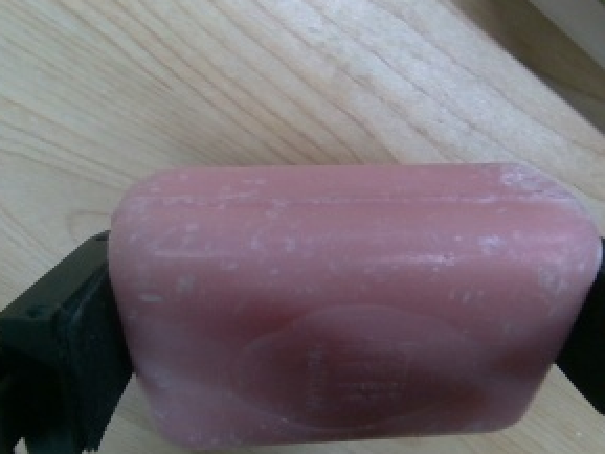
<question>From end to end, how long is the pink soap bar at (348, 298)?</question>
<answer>6.8 cm</answer>
